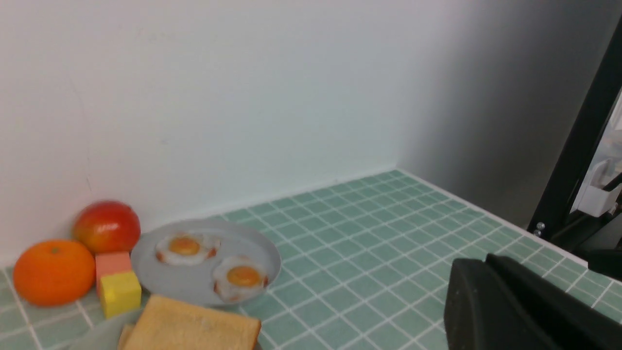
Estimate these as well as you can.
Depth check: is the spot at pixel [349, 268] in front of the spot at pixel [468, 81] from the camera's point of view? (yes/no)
yes

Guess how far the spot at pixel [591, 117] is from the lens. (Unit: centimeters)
~81.5cm

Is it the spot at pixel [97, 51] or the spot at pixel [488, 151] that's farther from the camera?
the spot at pixel [488, 151]

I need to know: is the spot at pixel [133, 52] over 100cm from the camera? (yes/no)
no

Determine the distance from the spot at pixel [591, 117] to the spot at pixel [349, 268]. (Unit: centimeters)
~55.2cm

